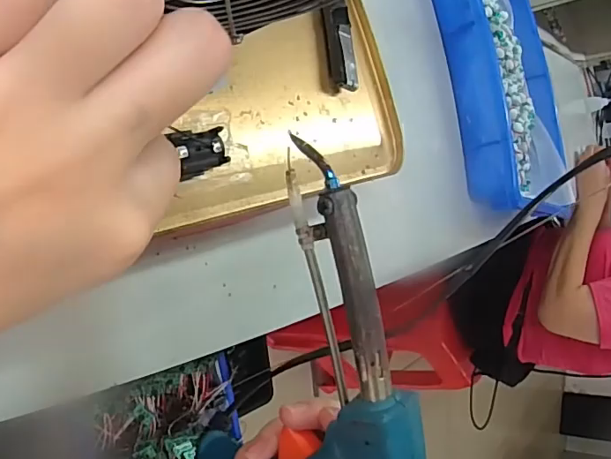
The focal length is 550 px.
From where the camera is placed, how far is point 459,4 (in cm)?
53.7

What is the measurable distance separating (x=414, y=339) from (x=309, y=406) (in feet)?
3.093

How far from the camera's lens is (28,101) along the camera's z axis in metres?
0.094

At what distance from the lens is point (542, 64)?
698 mm

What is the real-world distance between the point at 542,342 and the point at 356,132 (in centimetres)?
84.6

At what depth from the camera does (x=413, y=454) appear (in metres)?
0.201

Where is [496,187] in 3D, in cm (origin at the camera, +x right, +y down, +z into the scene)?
(19.8, -4.3, 52.5)

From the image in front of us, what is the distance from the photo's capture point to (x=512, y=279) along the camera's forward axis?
1.017 metres

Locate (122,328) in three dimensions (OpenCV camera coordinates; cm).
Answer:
(-8.8, 4.8, 24.9)

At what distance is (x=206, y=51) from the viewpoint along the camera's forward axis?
11.2 centimetres

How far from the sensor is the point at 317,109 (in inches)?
11.06

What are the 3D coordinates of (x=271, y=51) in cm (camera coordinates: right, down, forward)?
(-1.2, -8.6, 26.0)

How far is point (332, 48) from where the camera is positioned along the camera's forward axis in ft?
0.952

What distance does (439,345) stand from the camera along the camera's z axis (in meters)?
1.127
